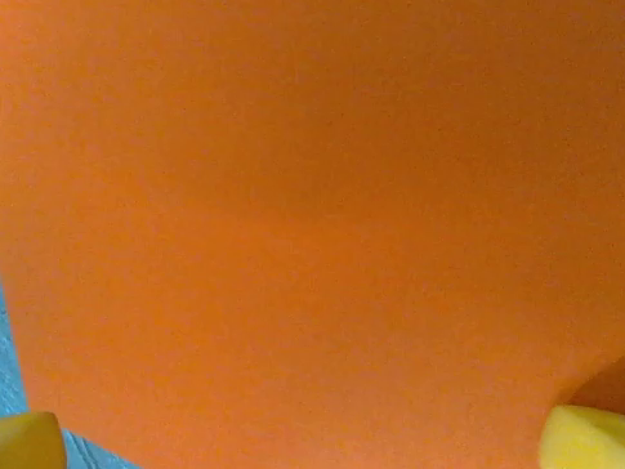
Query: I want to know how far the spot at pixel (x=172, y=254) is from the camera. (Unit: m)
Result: 0.132 m
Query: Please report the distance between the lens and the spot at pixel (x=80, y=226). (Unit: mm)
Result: 149 mm
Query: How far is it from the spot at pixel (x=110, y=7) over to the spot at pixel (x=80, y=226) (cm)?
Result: 6.3 cm
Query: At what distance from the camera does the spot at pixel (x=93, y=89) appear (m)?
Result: 0.130 m
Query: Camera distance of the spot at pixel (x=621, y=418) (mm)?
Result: 83 mm
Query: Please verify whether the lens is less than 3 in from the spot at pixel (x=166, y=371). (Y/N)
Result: N
